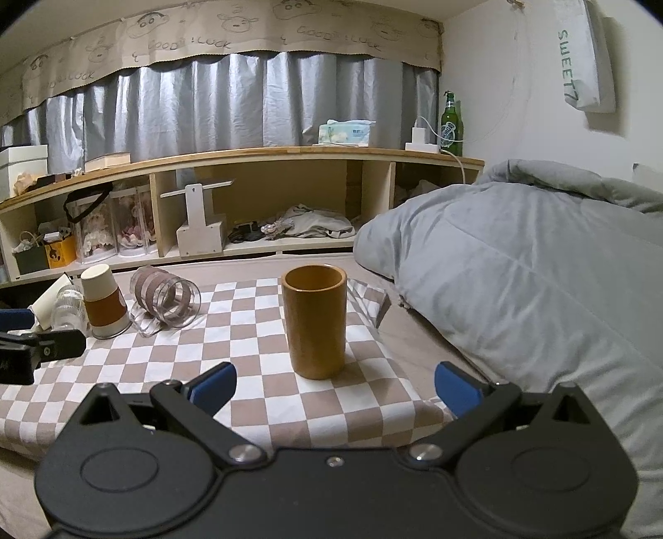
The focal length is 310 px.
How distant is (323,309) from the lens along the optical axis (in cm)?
31.2

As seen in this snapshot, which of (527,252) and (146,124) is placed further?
(146,124)

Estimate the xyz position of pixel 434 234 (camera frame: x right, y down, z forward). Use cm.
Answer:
(19.5, -10.8, 59.6)

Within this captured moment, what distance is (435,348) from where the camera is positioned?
0.552m

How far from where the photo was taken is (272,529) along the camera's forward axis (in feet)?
0.120

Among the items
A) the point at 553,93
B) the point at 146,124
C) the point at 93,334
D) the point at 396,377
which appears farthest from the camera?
the point at 146,124

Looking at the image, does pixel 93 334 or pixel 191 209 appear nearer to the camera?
pixel 93 334

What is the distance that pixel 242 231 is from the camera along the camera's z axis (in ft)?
2.987

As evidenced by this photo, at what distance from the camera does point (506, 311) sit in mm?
400

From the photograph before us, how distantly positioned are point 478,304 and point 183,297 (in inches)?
18.59

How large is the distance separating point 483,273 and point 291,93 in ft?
3.087

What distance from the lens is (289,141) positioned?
3.373ft

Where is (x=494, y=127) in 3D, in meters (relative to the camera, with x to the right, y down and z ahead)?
(0.523, -0.534, 0.829)

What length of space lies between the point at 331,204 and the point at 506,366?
0.887 metres

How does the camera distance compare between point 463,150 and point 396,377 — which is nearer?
point 396,377

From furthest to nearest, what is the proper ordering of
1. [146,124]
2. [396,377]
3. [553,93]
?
[146,124] → [553,93] → [396,377]

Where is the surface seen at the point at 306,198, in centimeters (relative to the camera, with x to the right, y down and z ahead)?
(-11.1, -32.4, 108.4)

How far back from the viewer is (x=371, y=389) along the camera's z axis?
1.114 feet

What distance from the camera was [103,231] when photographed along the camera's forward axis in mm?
792

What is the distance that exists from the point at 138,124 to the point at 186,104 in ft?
0.642

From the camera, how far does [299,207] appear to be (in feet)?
3.133

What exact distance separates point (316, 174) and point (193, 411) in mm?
1085

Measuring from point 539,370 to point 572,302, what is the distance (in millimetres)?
101
